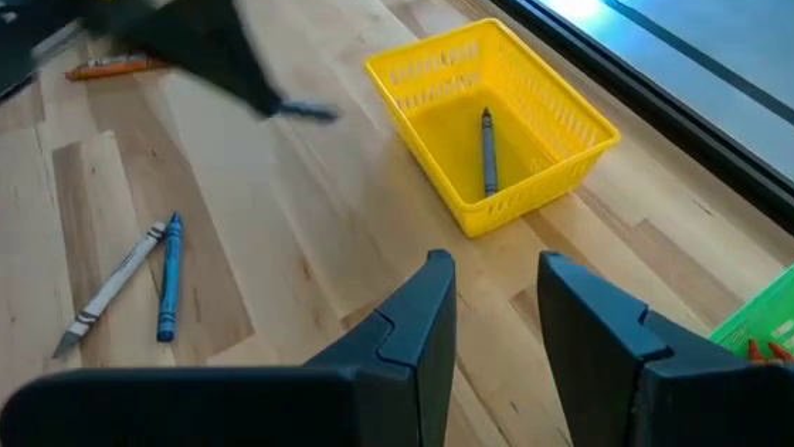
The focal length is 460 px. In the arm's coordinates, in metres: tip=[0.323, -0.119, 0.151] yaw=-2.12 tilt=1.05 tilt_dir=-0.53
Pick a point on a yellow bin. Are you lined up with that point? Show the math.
Yellow bin: pixel (468, 71)
Spot straight below the gripper: (488, 431)
Offset right in the image ≈ -0.009 m
Offset up in the image ≈ 0.257 m
Image right, in the arm's axes = (cos(yaw), sin(yaw)) = (cos(-2.12), sin(-2.12)) = (-0.522, -0.853)
Image up, in the arm's axes = (-sin(yaw), cos(yaw)) = (0.853, -0.522)
Move = offset right × image right + offset up × image up = -0.009 × (-0.522, -0.853) + 0.257 × (0.853, -0.522) = (0.224, -0.126) m
New position = tip + move = (0.323, -0.119) + (0.224, -0.126) = (0.547, -0.245) m
Length of the move = √(0.224² + (-0.126)²) = 0.257 m
Lined up (within 0.02 m)? 0.257 ≥ 0.02, so no
